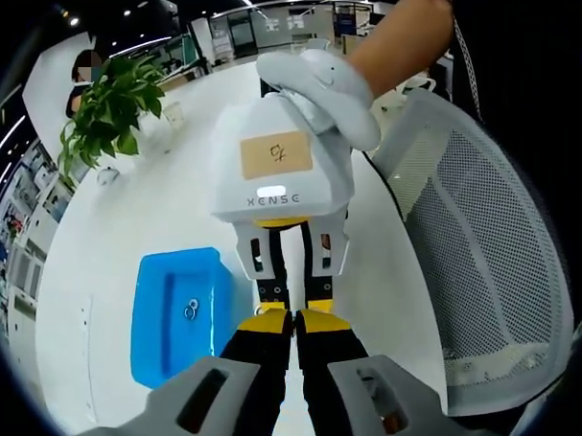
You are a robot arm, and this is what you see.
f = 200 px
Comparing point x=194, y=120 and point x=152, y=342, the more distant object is point x=194, y=120.
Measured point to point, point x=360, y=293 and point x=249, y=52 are 6.491 metres apart.
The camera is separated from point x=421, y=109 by 0.223 metres.
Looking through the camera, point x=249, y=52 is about 4.297 metres away.
